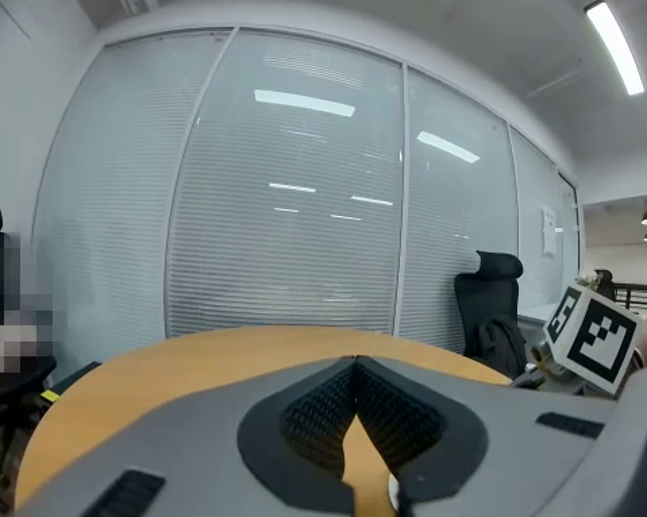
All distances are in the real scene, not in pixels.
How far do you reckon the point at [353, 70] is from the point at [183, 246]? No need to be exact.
126 centimetres

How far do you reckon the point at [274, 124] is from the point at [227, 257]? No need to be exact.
63 centimetres

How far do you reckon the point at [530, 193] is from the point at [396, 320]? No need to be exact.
164 centimetres

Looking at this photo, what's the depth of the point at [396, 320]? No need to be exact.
93 centimetres

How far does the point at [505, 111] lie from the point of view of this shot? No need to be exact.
114 centimetres

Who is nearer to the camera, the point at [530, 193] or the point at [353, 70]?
The point at [353, 70]

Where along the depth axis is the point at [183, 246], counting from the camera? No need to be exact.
80 centimetres

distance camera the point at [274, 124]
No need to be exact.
85 centimetres

